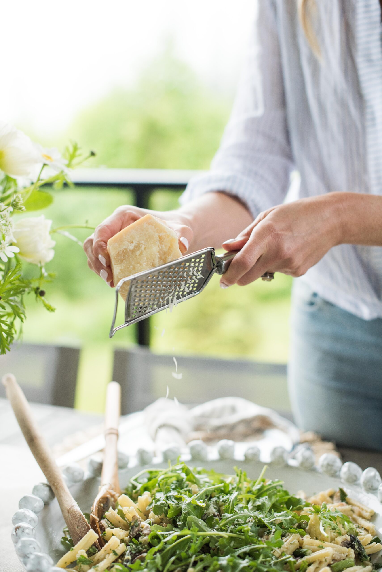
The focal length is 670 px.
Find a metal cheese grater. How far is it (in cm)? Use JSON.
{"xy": [170, 285], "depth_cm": 73.4}
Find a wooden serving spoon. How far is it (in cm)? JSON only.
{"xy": [108, 460], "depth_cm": 85.6}
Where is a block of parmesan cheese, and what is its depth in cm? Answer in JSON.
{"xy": [141, 249], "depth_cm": 73.7}
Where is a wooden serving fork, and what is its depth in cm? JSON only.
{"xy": [46, 459], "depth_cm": 81.8}
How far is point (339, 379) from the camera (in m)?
1.188
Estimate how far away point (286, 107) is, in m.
1.151
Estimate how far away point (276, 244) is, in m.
0.778
